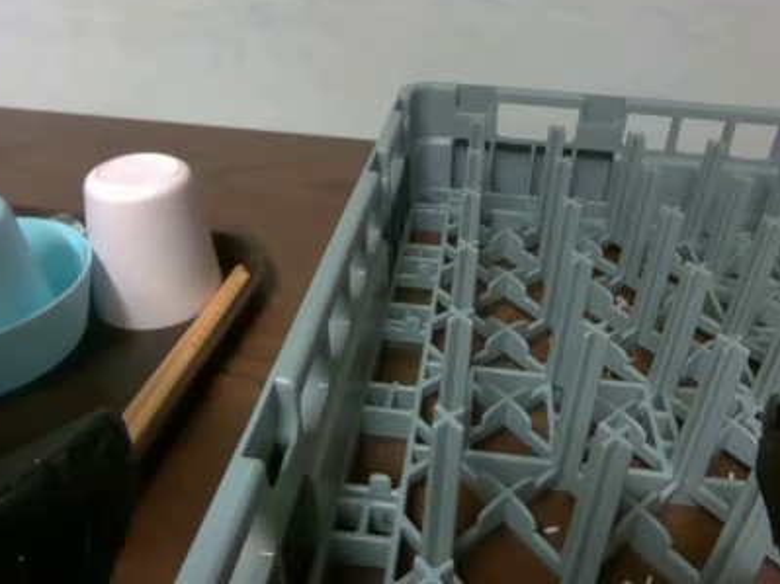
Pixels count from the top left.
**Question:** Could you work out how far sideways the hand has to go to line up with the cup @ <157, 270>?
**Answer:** For the cup @ <157, 270>: 6.0 in left.

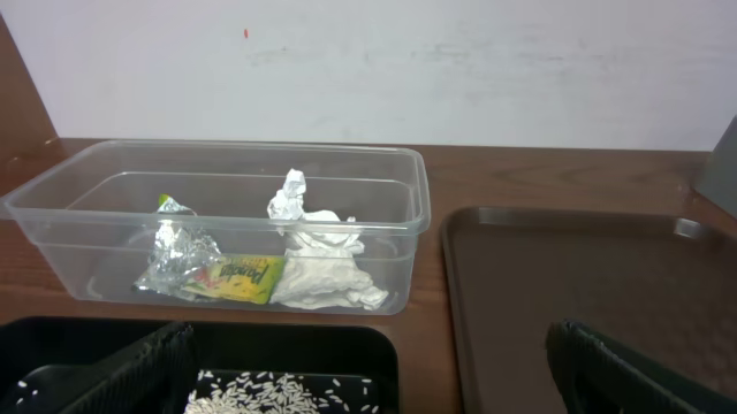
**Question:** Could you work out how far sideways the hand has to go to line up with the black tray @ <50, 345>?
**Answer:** For the black tray @ <50, 345>: 8.8 in left.

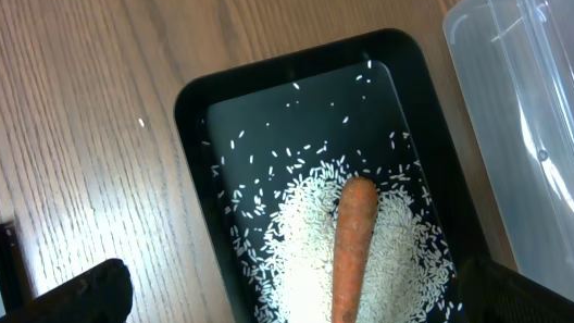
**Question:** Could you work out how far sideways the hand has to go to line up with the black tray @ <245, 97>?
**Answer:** For the black tray @ <245, 97>: 1.5 in left.

